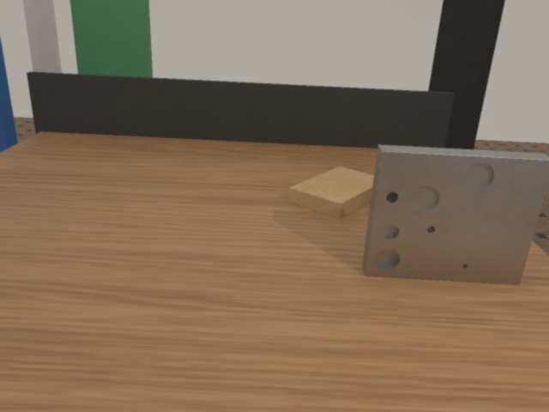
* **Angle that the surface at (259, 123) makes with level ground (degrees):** 90
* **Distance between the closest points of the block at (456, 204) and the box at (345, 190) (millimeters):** 142
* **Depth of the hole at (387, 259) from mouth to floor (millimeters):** 10
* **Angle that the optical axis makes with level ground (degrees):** 23
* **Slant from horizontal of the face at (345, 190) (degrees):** 0
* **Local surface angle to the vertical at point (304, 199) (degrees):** 0
